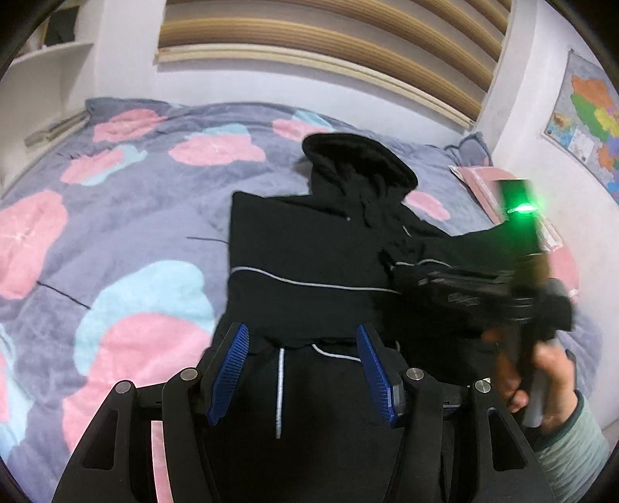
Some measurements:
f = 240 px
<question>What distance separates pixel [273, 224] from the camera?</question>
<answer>0.333 meters</answer>
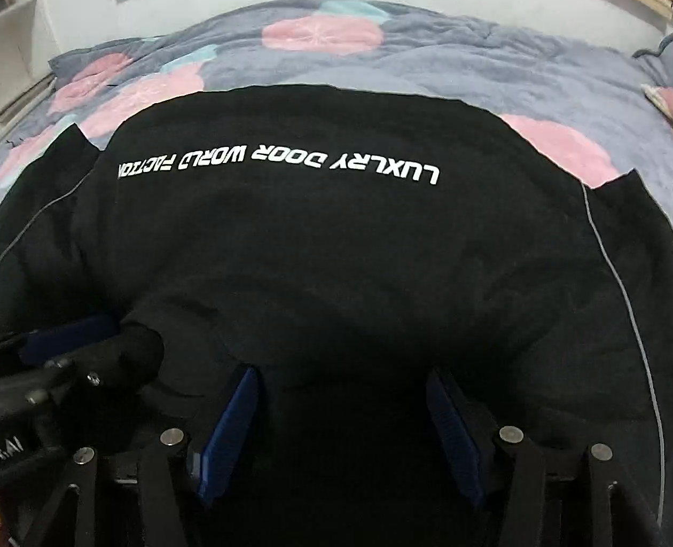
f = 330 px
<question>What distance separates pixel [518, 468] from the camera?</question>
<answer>0.058 meters</answer>
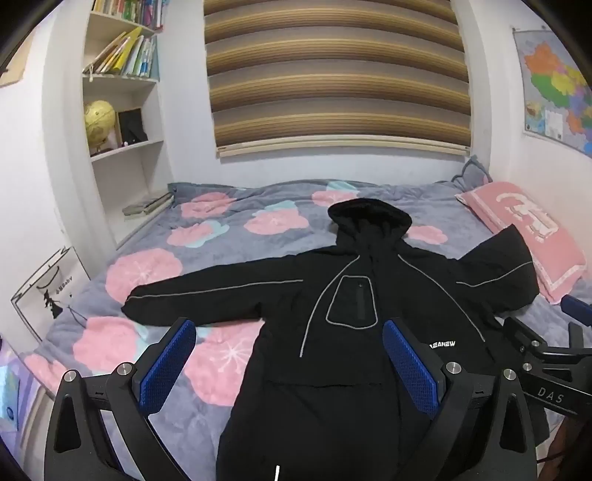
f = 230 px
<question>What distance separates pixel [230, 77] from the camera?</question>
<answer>0.834 meters</answer>
